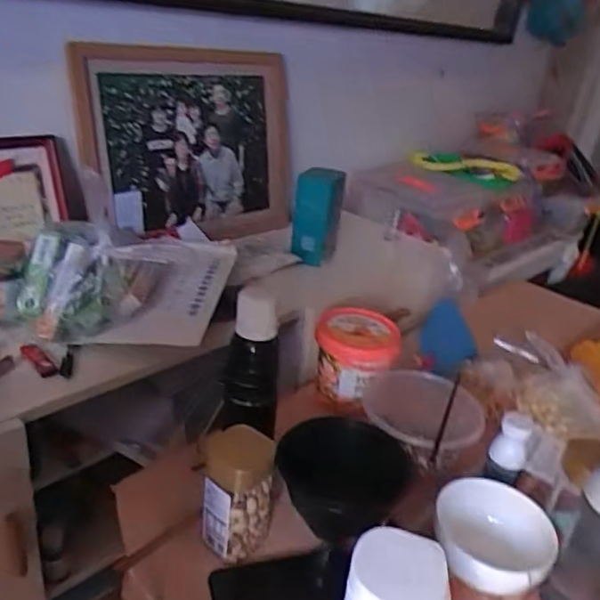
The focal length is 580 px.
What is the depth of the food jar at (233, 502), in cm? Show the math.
Edge pixels: (238, 424), (236, 563)
Real span: about 15.6 cm
Apparent span = sqrt((238 - 236)^2 + (563 - 424)^2) = 139 px
Depth = focal length * real span / apparent span = 580 * 15.6 / 139 = 65.1 cm
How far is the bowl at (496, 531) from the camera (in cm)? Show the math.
Edge pixels: (436, 538), (558, 538)
Real span: about 14.3 cm
Apparent span = 558 - 436 = 122 px
Depth = focal length * real span / apparent span = 580 * 14.3 / 122 = 68.0 cm
